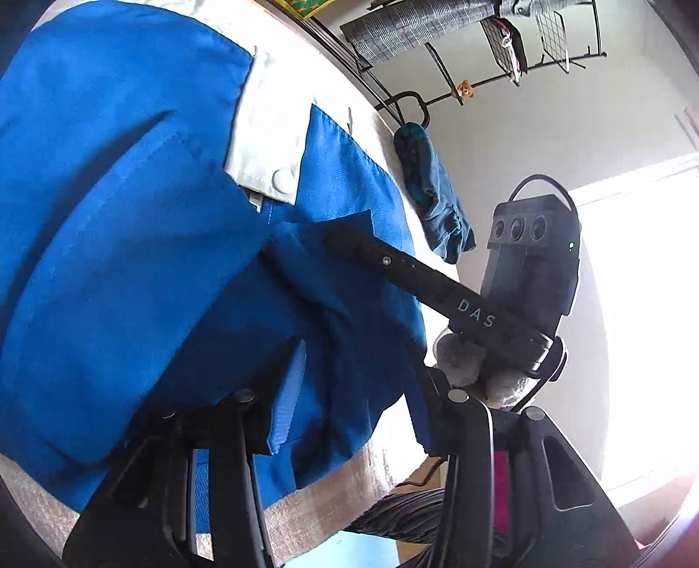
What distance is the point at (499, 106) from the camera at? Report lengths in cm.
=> Estimated at 119.2 cm.
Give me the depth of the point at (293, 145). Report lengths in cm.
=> It's 15.4 cm away.
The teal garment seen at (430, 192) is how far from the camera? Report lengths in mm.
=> The depth is 475 mm.
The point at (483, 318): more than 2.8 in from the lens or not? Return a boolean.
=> true
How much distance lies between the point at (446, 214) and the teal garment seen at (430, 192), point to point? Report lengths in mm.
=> They're about 87 mm apart.
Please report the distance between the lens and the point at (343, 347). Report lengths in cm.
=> 15.5 cm.
